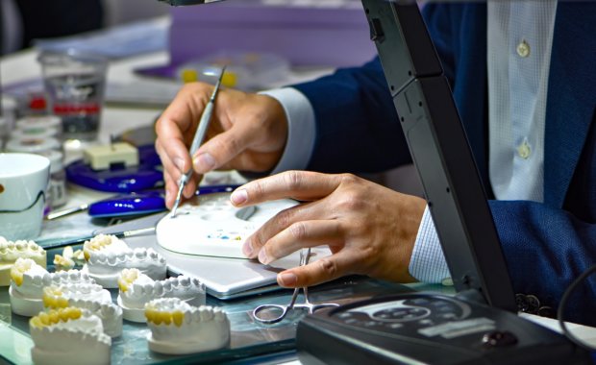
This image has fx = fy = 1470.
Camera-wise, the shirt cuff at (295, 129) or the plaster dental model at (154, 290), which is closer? plaster dental model
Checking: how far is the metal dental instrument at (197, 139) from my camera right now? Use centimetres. 144.5
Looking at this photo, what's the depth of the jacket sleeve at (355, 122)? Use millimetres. 1624
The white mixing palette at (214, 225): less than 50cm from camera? No.
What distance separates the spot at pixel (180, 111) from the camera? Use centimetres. 149.9
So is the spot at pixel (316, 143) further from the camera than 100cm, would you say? Yes.
